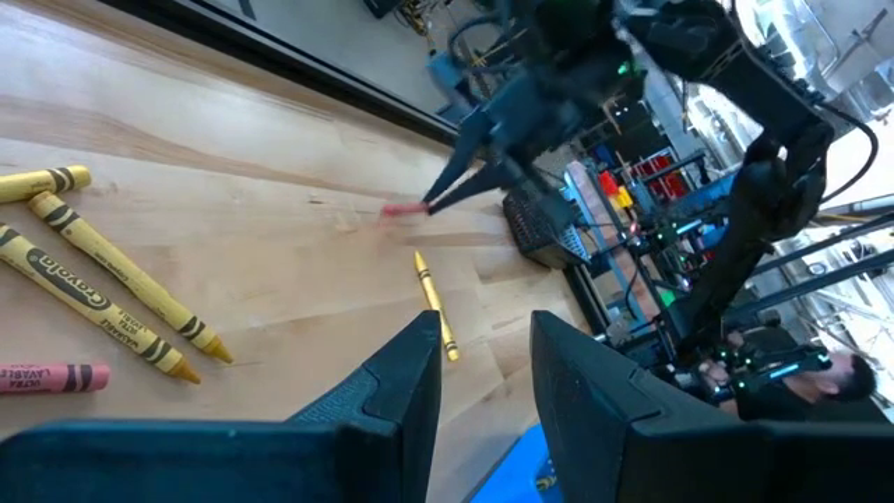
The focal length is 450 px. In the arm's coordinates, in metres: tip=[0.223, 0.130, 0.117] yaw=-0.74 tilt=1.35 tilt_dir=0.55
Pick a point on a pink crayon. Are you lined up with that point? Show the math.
Pink crayon: pixel (23, 377)
Where the gripper would land if it went straight down: (184, 484)
Gap right in the picture ≈ -0.063 m
Gap up in the picture ≈ 0.008 m
Picture right, in the arm's axes = (cos(yaw), sin(yaw)) = (cos(-0.74), sin(-0.74)) = (0.738, -0.674)
Picture up, in the arm's axes = (-sin(yaw), cos(yaw)) = (0.674, 0.738)
Move = gap right · picture right + gap up · picture up = -0.063 · (0.738, -0.674) + 0.008 · (0.674, 0.738) = (-0.041, 0.048) m
Target = tip + move = (0.223, 0.130) + (-0.041, 0.048) = (0.182, 0.178) m
Length of the move = √((-0.041)² + 0.048²) = 0.063 m
Lined up (within 0.02 m)? 0.063 ≥ 0.02, so no
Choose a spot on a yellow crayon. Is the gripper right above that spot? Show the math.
Yellow crayon: pixel (50, 208)
Where the gripper would land if it went straight down: (184, 484)
Gap right in the picture ≈ -0.091 m
Gap up in the picture ≈ 0.064 m
Picture right, in the arm's axes = (cos(yaw), sin(yaw)) = (cos(-0.74), sin(-0.74)) = (0.738, -0.674)
Picture up, in the arm's axes = (-sin(yaw), cos(yaw)) = (0.674, 0.738)
Move = gap right · picture right + gap up · picture up = -0.091 · (0.738, -0.674) + 0.064 · (0.674, 0.738) = (-0.024, 0.109) m
Target = tip + move = (0.223, 0.130) + (-0.024, 0.109) = (0.199, 0.239) m
Length of the move = √((-0.024)² + 0.109²) = 0.112 m
Lined up (within 0.02 m)? 0.112 ≥ 0.02, so no
